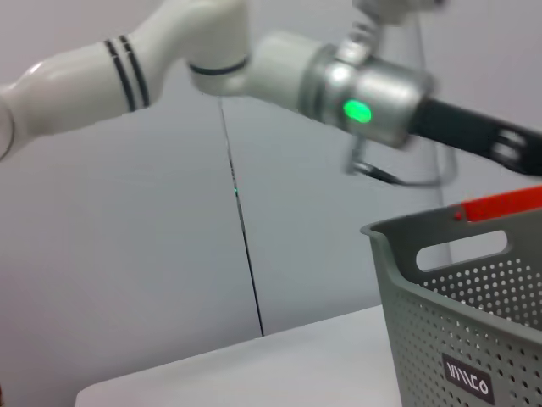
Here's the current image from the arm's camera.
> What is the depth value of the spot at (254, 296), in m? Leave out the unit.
0.889
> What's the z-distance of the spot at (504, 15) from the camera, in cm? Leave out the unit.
71.8
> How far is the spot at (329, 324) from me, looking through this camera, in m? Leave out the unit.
0.813
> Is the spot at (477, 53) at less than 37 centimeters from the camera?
nope
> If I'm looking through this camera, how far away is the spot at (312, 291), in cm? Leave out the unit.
90.7
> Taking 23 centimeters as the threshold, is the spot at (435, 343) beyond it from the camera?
yep
